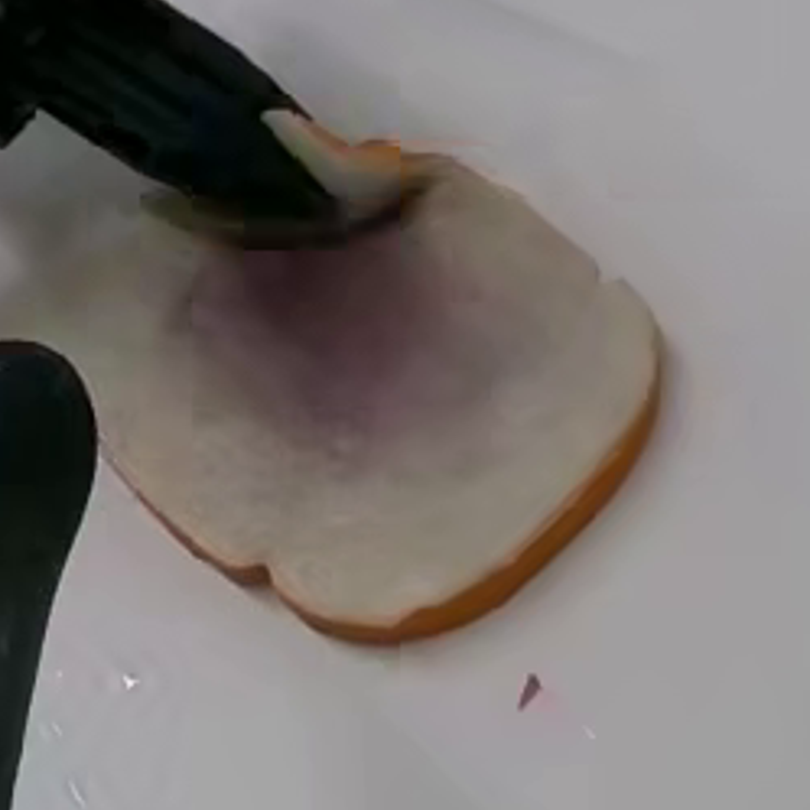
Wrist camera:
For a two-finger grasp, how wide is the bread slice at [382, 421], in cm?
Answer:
10.2
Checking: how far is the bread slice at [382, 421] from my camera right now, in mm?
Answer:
253
